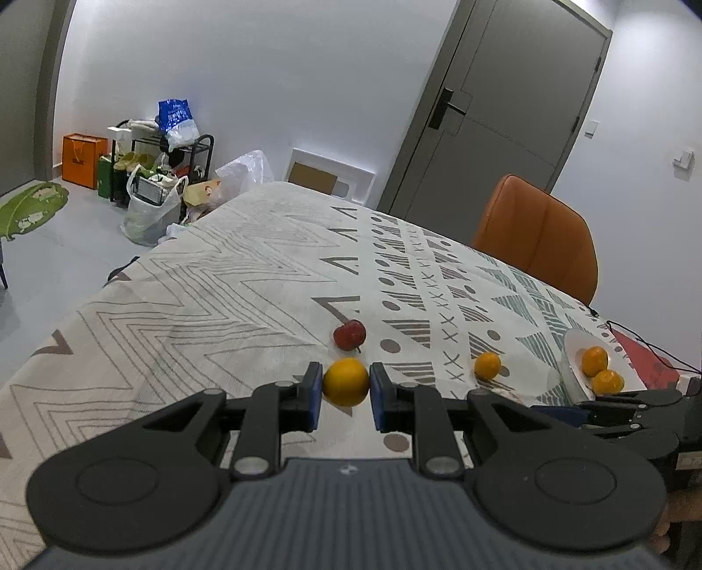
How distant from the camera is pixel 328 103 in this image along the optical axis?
1.45 meters

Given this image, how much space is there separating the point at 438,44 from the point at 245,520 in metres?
1.79

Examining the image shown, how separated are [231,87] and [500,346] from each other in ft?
5.84

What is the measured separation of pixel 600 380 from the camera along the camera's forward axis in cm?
29.2

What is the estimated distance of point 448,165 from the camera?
1.56 meters

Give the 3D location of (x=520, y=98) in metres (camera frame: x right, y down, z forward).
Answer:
(0.897, -1.014, 1.305)

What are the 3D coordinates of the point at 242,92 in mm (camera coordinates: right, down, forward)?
(-563, -1067, 1434)

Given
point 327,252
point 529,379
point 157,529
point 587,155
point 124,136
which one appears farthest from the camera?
point 124,136

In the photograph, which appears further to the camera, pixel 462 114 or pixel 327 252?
pixel 462 114

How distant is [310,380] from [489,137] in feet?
5.72

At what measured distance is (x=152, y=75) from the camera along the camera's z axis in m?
1.35

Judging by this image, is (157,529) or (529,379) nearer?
(157,529)

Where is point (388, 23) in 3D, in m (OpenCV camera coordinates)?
(0.201, -1.325, 1.189)

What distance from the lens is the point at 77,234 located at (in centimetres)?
127.1

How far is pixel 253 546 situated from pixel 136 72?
229.1 centimetres

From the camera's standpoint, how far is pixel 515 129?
140.1cm

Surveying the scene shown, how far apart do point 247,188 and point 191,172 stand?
36.6 centimetres

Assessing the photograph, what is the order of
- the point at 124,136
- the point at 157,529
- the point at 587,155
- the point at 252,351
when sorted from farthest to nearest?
the point at 124,136 → the point at 587,155 → the point at 252,351 → the point at 157,529

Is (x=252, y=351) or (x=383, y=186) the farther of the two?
(x=383, y=186)

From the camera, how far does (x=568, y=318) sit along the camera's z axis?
0.46 meters

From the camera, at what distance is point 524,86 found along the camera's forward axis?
126.6 centimetres

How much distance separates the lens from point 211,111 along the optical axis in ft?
4.89
